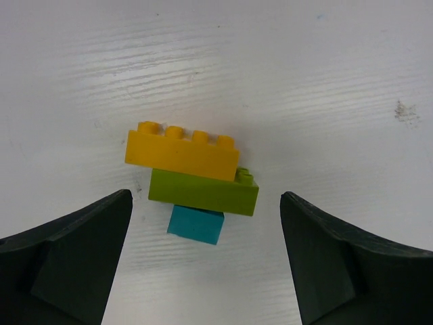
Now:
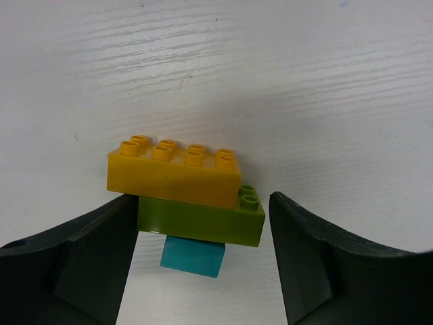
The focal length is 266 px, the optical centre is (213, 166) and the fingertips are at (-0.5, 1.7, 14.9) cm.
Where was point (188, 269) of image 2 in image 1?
[191, 236]
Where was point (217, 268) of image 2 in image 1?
[217, 235]
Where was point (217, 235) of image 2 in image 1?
[217, 204]
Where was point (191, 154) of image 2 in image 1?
[198, 134]
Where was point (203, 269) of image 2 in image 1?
[205, 236]
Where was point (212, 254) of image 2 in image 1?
[212, 223]
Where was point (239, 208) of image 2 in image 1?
[236, 181]
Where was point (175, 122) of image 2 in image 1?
[183, 111]
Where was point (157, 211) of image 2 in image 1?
[167, 182]
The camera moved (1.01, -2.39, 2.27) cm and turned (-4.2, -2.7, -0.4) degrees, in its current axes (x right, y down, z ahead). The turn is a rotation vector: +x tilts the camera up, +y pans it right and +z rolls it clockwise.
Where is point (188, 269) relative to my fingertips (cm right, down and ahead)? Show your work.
Same point in image 1: (191, 236)
Lens distortion: small
With the camera's turn undone = (191, 236) rotated by (4.2, 2.7, 0.4) degrees = (203, 215)
Disparity in y = 215 - 269 = -54 px
Pixels from centre = 215 - 166 = 49 px
Depth = (focal length * move down - pixels from centre * move ahead) / disparity = (266 * (-2.39) - 49 * 2.27) / (-54) = (-635.74 - 111.23) / (-54) = -746.97 / (-54) = 13.8 cm
Right of the camera = (x - centre x) * depth / focal length = (188 - 213) * 13.8 / 266 = -1.3 cm
Down from the camera = (y - centre y) * depth / focal length = (269 - 166) * 13.8 / 266 = 5.3 cm
Offset = (right, down, depth) - fingertips = (-1.3, 5.3, 13.8) - (-0.5, 1.7, 14.9) = (-0.8, 3.6, -1.1) cm
Between the fingers? maybe
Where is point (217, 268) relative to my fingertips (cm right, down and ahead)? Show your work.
Same point in image 1: (217, 235)
Lens distortion: small
With the camera's turn undone = (217, 235) rotated by (4.2, 2.7, 0.4) degrees = (229, 215)
Disparity in y = 215 - 268 = -53 px
Pixels from centre = 215 - 166 = 49 px
Depth = (focal length * move down - pixels from centre * move ahead) / disparity = (266 * (-2.39) - 49 * 2.27) / (-53) = (-635.74 - 111.23) / (-53) = -746.97 / (-53) = 14.1 cm
Right of the camera = (x - centre x) * depth / focal length = (217 - 213) * 14.1 / 266 = 0.2 cm
Down from the camera = (y - centre y) * depth / focal length = (268 - 166) * 14.1 / 266 = 5.4 cm
Offset = (right, down, depth) - fingertips = (0.2, 5.4, 14.1) - (-0.5, 1.7, 14.9) = (0.7, 3.7, -0.8) cm
Between the fingers? maybe
